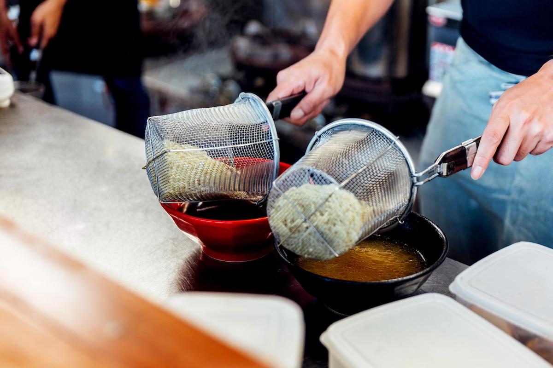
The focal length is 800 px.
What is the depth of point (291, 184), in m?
0.935
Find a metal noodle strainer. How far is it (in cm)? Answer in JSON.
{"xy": [350, 188], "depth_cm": 92.7}
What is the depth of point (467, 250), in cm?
135.7
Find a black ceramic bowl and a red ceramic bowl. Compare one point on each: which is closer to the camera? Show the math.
Black ceramic bowl: at (376, 290), depth: about 86.9 cm
Red ceramic bowl: at (227, 234), depth: about 98.6 cm
Depths: 86.9 < 98.6
Closer to the camera: black ceramic bowl
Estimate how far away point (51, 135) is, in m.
1.450
